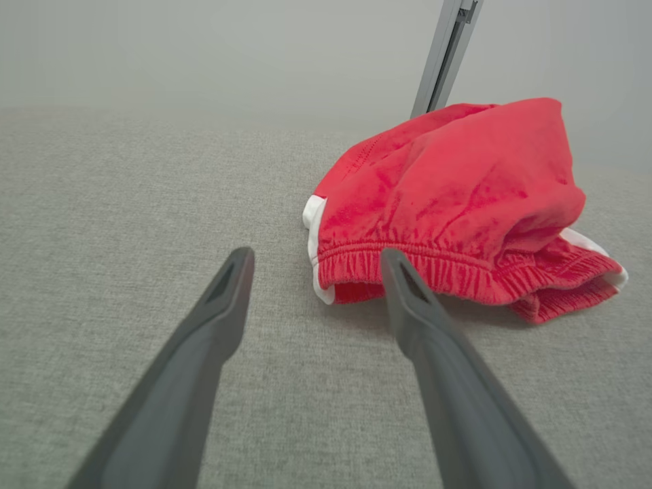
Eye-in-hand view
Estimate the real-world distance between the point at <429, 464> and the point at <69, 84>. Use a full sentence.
The actual distance between the point at <429, 464> and the point at <69, 84> is close to 83.7 centimeters.
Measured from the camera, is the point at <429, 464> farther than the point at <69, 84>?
No
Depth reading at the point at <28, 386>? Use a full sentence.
In camera coordinates, the point at <28, 386> has a depth of 14.1 centimeters.
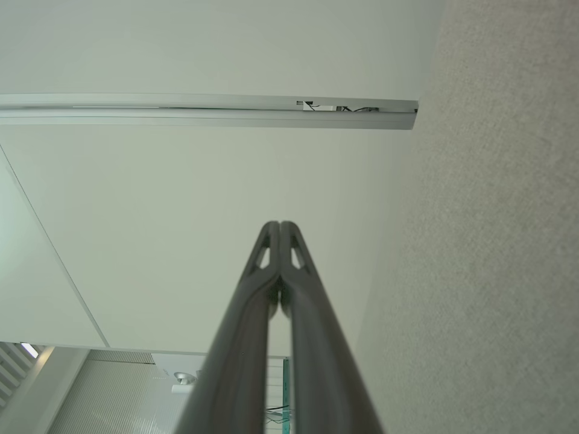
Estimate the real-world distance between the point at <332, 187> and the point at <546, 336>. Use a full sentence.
The actual distance between the point at <332, 187> and the point at <546, 336> is close to 60.4 centimeters.
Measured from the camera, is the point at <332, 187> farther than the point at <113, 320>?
No
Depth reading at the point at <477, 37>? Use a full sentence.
In camera coordinates, the point at <477, 37> has a depth of 22.8 centimeters.
